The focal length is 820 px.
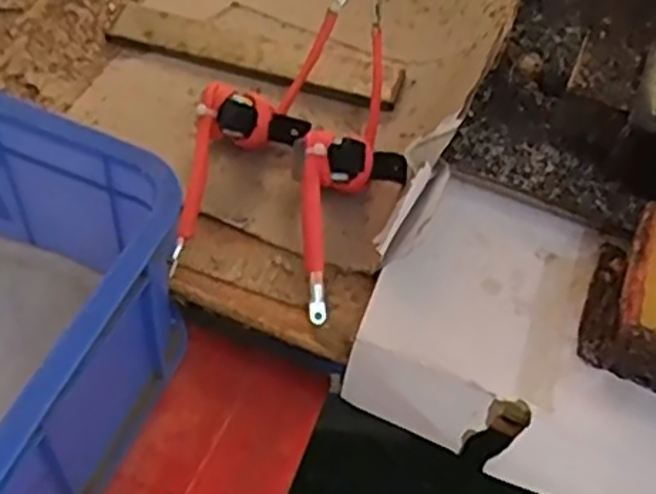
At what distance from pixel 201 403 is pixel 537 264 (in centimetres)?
30.1

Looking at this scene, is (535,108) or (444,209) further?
(535,108)

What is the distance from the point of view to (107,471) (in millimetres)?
604

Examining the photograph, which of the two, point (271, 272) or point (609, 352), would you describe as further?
point (271, 272)

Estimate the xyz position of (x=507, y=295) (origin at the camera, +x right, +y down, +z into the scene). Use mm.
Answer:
(146, 39, 664)

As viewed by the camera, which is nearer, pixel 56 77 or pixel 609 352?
pixel 609 352

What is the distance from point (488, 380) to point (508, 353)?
3.1cm

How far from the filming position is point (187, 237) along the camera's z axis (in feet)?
2.27

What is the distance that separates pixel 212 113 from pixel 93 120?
0.14 meters

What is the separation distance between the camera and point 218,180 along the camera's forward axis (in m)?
0.73

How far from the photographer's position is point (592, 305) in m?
0.66

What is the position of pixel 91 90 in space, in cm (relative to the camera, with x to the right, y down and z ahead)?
(-22.9, -15.2, 79.5)

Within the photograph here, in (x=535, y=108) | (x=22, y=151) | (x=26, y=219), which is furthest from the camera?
(x=535, y=108)

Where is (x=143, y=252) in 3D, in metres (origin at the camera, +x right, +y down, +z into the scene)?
(-0.115, 0.004, 0.507)

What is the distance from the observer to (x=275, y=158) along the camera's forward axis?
0.76m

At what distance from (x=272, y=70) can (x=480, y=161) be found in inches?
8.99

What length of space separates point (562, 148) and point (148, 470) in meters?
0.47

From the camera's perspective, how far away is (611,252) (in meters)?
0.68

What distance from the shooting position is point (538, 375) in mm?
619

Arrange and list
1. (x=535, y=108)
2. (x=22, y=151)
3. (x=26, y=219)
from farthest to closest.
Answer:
(x=535, y=108) > (x=26, y=219) > (x=22, y=151)

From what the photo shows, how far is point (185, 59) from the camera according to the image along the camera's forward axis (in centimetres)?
82.6

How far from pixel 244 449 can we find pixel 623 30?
639mm

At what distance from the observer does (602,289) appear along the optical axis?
0.66 m
